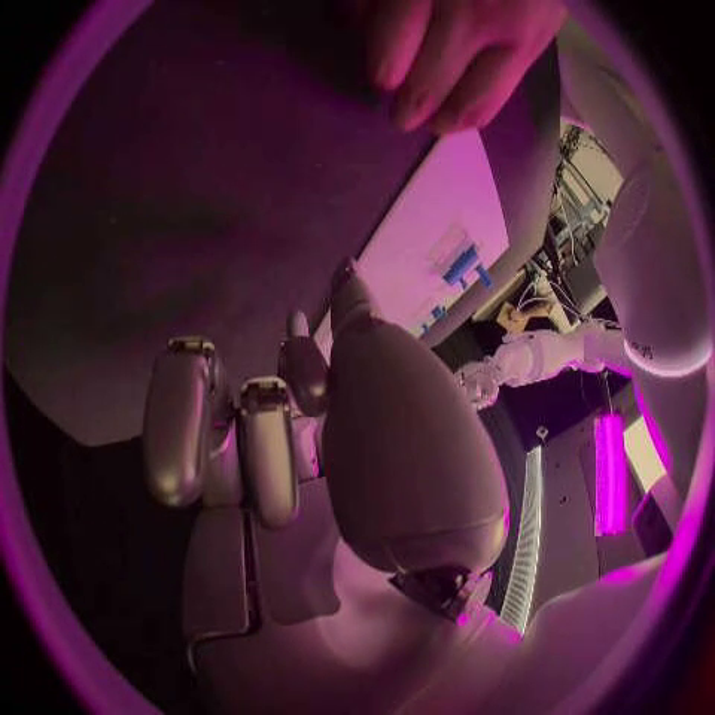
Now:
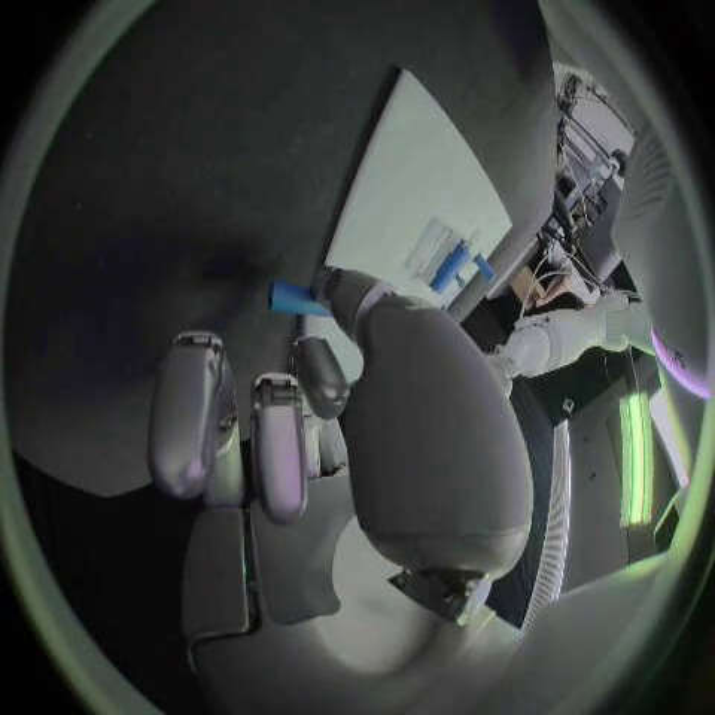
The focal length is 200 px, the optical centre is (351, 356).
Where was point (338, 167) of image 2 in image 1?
[409, 155]
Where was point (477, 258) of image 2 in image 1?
[478, 267]
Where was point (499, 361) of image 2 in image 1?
[487, 369]
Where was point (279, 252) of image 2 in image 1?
[349, 204]
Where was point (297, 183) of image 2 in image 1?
[381, 154]
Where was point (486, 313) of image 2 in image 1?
[467, 334]
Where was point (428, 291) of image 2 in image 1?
[440, 283]
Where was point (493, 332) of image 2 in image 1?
[475, 353]
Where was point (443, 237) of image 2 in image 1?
[459, 238]
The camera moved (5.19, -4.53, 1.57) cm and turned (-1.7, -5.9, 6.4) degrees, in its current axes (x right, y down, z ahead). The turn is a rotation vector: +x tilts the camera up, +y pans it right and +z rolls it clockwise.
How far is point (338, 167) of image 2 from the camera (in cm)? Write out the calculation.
Same point in image 1: (409, 155)
Lens distortion: too large to triangulate
Depth ≈ 10.1 cm
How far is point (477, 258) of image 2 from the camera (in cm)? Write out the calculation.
Same point in image 1: (478, 267)
Lens distortion: too large to triangulate
Depth ≈ 28.4 cm
